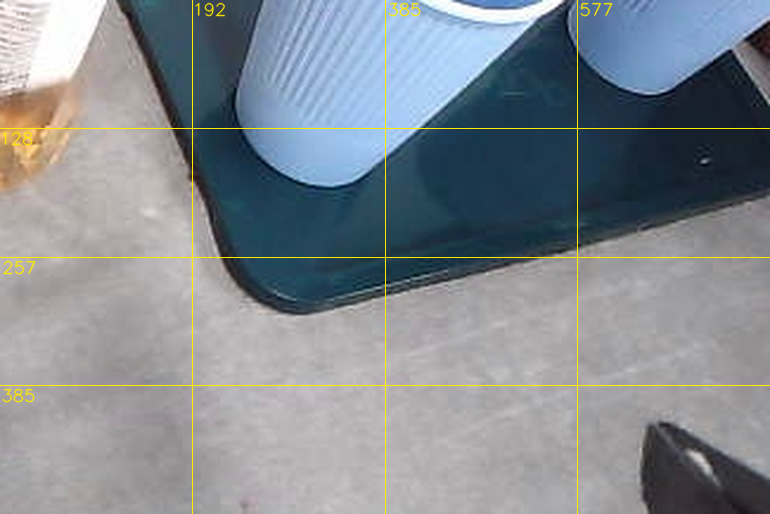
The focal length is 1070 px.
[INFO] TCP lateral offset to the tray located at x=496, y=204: right 8 cm
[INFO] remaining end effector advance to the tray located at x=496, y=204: 27 cm
